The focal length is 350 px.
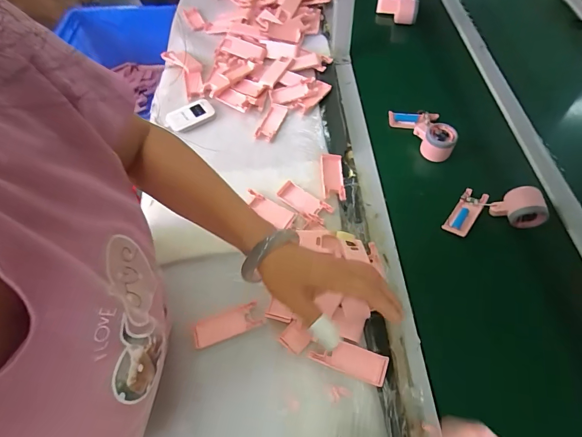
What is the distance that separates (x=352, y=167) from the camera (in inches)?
26.70

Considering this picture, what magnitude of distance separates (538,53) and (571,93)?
169mm

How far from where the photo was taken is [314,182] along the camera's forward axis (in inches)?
25.38

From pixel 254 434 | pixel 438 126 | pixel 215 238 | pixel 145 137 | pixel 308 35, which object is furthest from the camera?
pixel 308 35

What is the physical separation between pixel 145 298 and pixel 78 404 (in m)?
0.10

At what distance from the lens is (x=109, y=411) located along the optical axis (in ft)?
0.85

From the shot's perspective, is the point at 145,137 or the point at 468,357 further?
the point at 468,357

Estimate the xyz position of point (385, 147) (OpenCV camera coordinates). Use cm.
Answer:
(20.4, -15.2, 74.0)

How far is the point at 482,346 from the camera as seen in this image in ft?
2.29

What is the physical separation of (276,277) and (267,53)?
2.161 ft

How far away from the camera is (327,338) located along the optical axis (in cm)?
32.4

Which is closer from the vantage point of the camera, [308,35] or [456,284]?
[456,284]

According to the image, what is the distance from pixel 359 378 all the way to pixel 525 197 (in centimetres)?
39.9

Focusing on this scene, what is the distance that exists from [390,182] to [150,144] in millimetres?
511

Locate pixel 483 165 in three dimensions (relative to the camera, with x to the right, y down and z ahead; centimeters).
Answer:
(37.4, -10.3, 66.4)

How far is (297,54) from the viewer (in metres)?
0.82

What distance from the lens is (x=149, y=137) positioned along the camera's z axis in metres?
0.40

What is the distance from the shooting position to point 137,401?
27.9cm

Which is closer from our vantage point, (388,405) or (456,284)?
(388,405)

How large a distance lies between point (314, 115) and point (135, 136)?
17.06 inches

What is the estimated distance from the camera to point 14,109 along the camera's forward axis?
21.2 centimetres

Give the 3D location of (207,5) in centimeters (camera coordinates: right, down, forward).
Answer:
(-26.4, -67.6, 110.2)

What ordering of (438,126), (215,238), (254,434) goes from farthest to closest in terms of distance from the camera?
(438,126), (215,238), (254,434)
